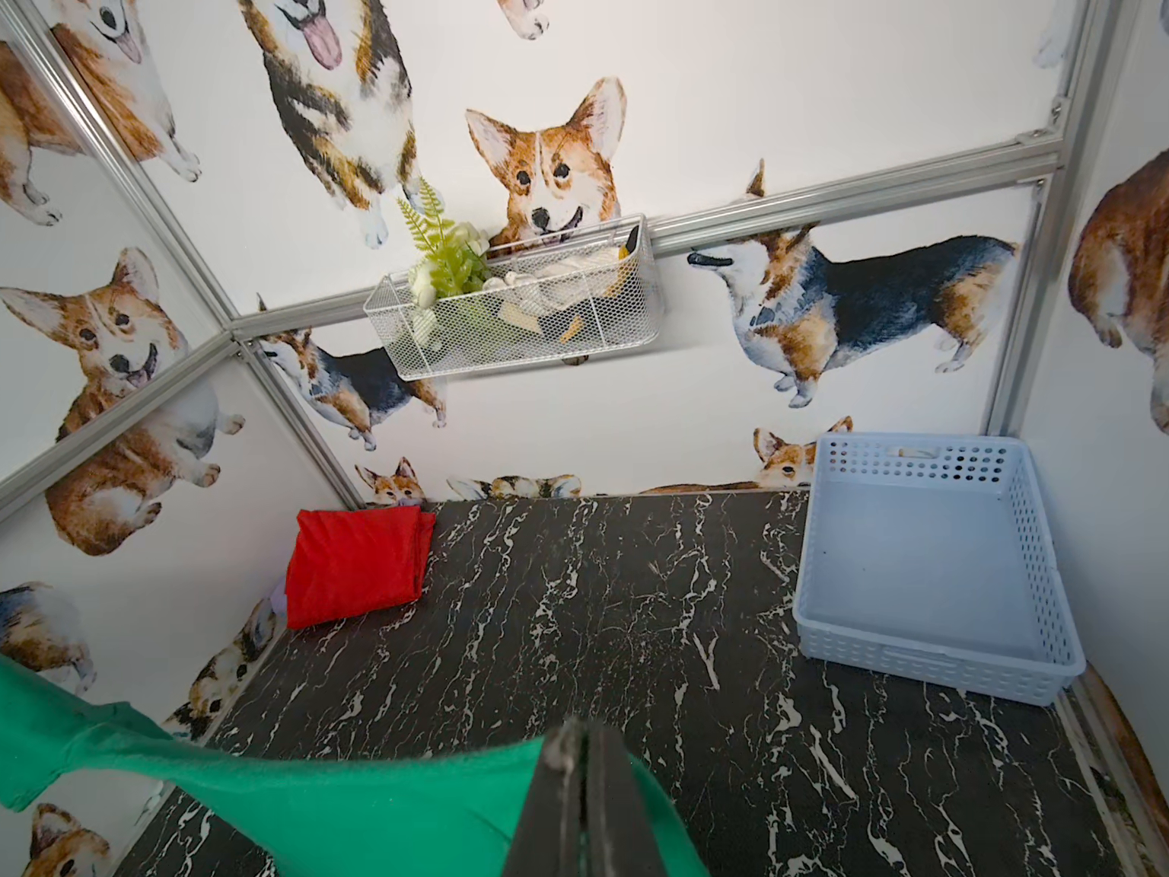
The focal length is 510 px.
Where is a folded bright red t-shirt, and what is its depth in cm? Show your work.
Pixel: (355, 566)
Endpoints: (287, 570), (427, 563)
Span in pixels = √((427 - 287)² + (570 - 563)²) = 140 px
Real span ≈ 26.0 cm
Depth = focal length × real span / span in pixels = 510 × 26.0 / 140 = 94.7 cm
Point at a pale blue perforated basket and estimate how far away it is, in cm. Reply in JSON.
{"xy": [928, 561], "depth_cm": 67.3}
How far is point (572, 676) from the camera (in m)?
0.705
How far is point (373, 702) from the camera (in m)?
0.769
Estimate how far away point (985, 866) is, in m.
0.453
